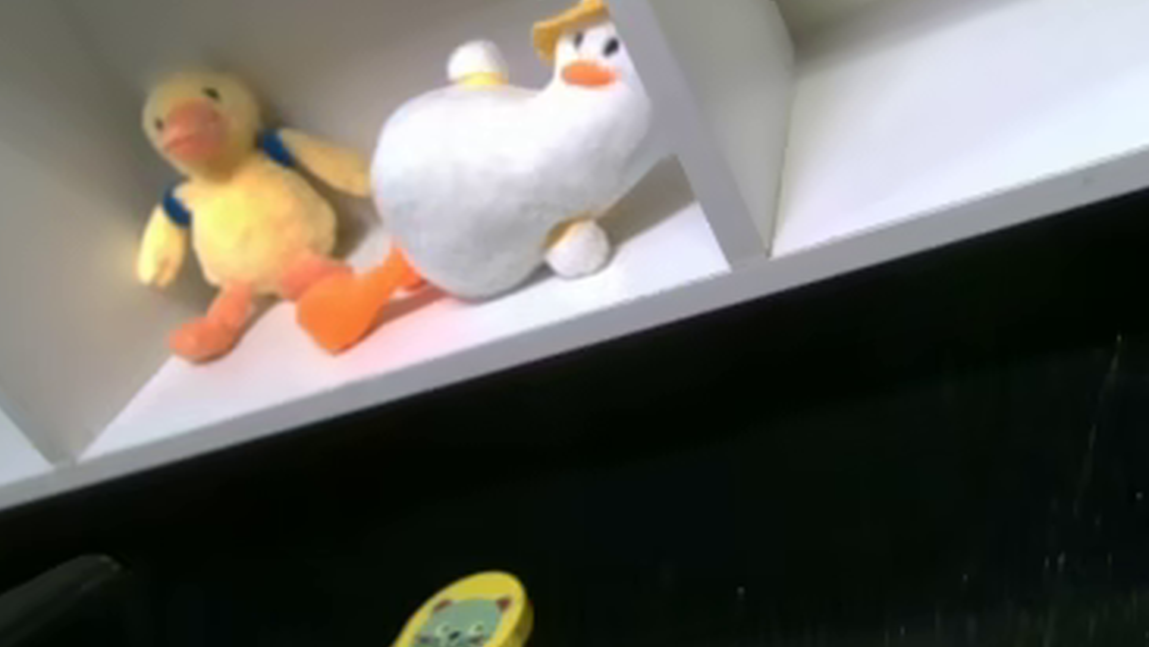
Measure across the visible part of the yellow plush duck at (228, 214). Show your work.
Actual span ≈ 8.5 cm
Endpoints: (153, 211), (335, 219)
Span in the image = √((335 - 153)² + (219 - 211)²) = 182 px
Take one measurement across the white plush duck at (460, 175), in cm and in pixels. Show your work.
Actual span ≈ 7.4 cm
Endpoints: (424, 94), (509, 287)
Span in the image = √((509 - 424)² + (287 - 94)²) = 211 px
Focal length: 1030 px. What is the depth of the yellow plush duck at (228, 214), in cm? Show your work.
Distance = focal length × actual span / span in the image = 1030 × 8.5 / 182 = 48.1 cm
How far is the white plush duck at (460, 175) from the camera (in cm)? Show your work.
Distance = focal length × actual span / span in the image = 1030 × 7.4 / 211 = 36.1 cm
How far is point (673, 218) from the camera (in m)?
0.357
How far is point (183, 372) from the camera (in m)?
0.455
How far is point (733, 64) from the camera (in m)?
0.340
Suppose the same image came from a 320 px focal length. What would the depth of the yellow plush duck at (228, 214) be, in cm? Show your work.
Distance = focal length × actual span / span in the image = 320 × 8.5 / 182 = 14.9 cm
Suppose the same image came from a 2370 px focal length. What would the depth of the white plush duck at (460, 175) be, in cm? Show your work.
Distance = focal length × actual span / span in the image = 2370 × 7.4 / 211 = 83.1 cm
